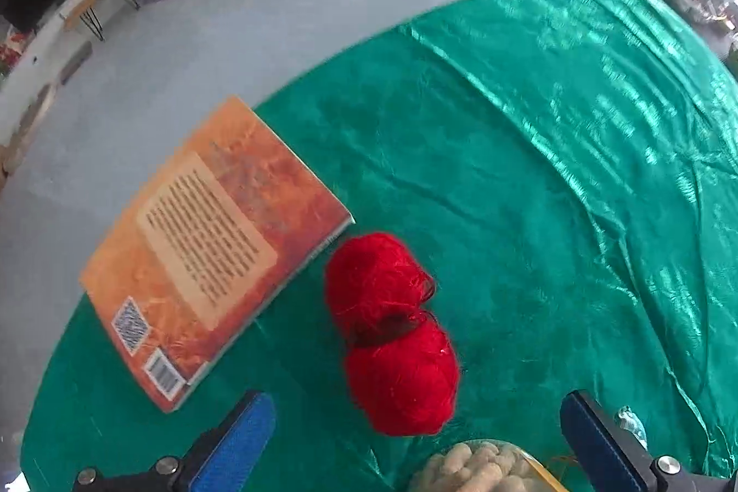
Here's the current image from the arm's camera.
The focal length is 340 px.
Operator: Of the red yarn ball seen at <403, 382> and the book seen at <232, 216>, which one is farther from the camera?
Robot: The book is further.
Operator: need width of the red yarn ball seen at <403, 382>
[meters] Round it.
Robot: I'd estimate 0.06 m.
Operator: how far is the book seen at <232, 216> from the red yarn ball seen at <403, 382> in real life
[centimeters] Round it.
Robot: roughly 16 cm
